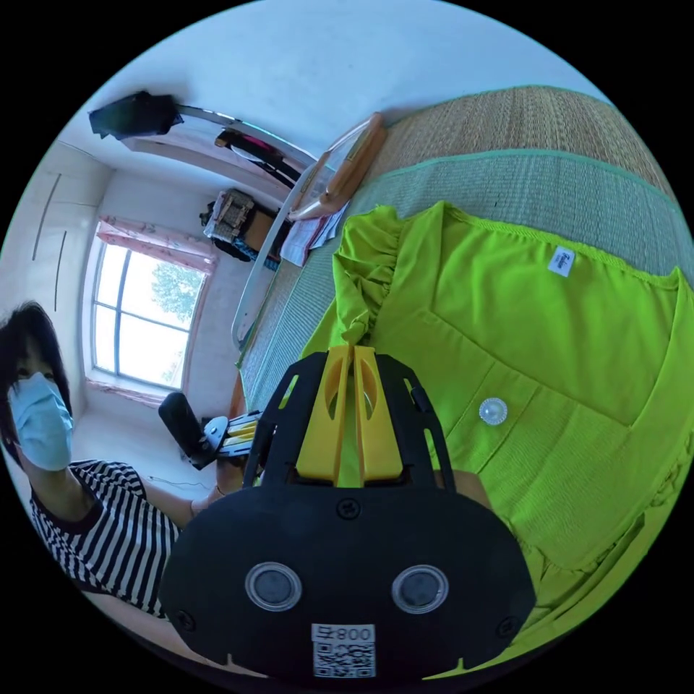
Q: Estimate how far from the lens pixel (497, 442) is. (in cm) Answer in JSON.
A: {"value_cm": 16.0}
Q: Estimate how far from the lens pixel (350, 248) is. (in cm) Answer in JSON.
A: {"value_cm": 32.5}
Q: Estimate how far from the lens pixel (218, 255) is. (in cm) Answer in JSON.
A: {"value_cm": 285.2}
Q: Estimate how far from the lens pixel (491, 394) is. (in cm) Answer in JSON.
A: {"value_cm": 17.6}
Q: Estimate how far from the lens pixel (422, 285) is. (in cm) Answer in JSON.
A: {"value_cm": 26.4}
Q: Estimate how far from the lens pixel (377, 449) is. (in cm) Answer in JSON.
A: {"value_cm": 6.6}
